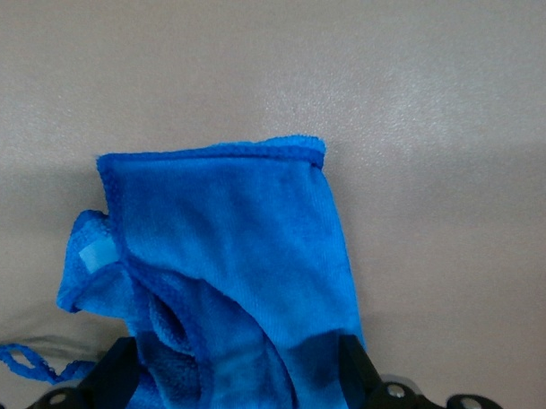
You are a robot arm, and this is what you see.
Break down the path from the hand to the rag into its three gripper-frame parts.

0.1cm left, then 4.1cm up, then 2.1cm back

